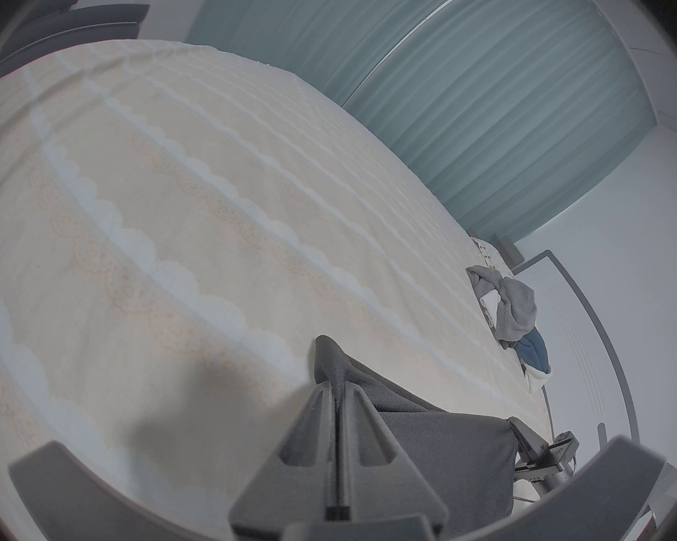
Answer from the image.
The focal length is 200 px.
Of point (268,347) and point (213,448), which lies nearer to the camera?

Point (213,448).

Please determine whether point (380,273) is closer to the camera than point (408,163).

Yes.

Estimate the camera's range to point (199,153).

Approximately 13.2 centimeters.

Can you tell how far point (208,385) is from the camera?

Approximately 6.8 centimeters.

I'd like the distance from the camera to point (216,379).

Approximately 7.1 centimeters.

In three-dimensional space, how far apart are point (199,153) and point (213,448)?

Approximately 19.2 centimeters.

